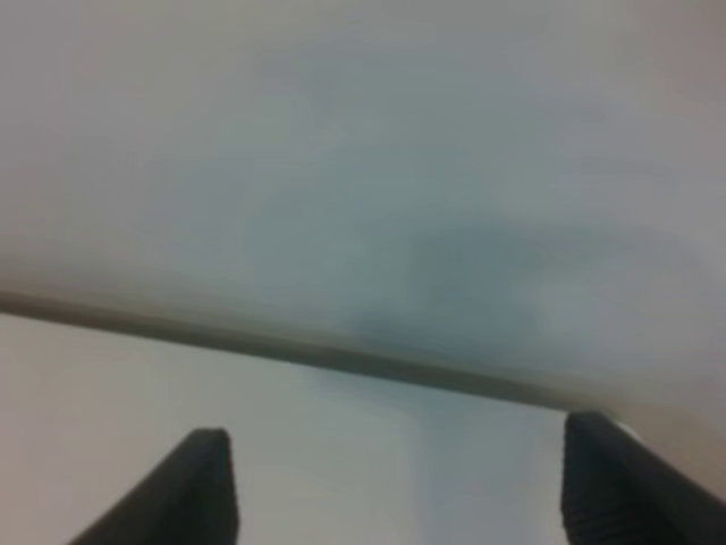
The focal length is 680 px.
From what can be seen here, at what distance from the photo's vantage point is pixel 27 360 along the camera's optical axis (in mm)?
496

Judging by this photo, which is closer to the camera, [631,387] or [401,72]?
[401,72]

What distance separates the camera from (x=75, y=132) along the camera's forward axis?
44.1 cm

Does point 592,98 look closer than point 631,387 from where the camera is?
Yes

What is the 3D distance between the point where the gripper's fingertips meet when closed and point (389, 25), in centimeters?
30.3

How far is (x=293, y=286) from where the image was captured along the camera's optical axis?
1.757 feet

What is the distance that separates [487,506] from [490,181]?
0.813ft

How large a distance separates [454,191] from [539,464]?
24.1 cm

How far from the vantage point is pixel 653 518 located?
84 mm

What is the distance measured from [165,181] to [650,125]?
30.9cm

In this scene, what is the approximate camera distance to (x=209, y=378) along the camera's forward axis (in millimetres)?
521

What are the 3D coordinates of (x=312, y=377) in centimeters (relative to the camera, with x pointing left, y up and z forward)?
(3.8, -7.9, 54.2)

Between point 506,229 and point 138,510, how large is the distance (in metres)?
0.41

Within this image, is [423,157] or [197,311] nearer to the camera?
[423,157]

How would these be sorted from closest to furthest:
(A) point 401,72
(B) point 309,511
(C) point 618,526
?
(C) point 618,526
(A) point 401,72
(B) point 309,511

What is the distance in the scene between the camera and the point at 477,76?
0.39 m

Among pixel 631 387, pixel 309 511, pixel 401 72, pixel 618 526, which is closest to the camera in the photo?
pixel 618 526

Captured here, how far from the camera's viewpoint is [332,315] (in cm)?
56.0

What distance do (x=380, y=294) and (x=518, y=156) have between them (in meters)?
0.16

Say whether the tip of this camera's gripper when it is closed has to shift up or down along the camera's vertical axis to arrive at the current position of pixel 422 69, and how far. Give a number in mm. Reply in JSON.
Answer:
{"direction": "up", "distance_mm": 148}

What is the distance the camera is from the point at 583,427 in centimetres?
10.7

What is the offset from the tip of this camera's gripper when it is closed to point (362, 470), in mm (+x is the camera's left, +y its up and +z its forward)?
(3, -114, 392)

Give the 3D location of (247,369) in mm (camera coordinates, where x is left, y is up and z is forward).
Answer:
(88, -72, 532)

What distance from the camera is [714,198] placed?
0.44 m

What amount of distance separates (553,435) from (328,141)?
311mm

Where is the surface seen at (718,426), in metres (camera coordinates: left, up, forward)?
(-0.334, -0.139, 0.644)

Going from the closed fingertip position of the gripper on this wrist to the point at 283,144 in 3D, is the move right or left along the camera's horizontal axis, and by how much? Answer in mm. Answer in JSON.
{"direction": "left", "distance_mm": 54}
